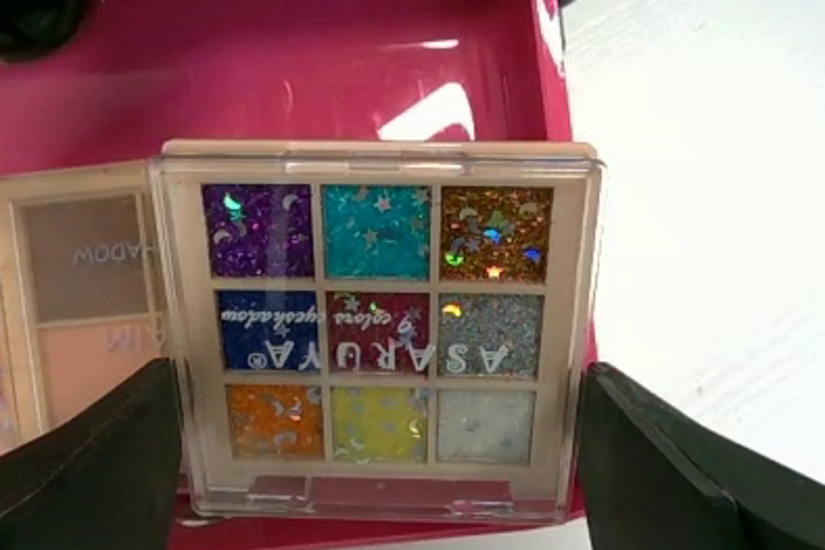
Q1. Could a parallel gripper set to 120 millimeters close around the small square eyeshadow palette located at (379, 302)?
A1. yep

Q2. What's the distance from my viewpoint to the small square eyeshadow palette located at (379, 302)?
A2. about 0.134 meters

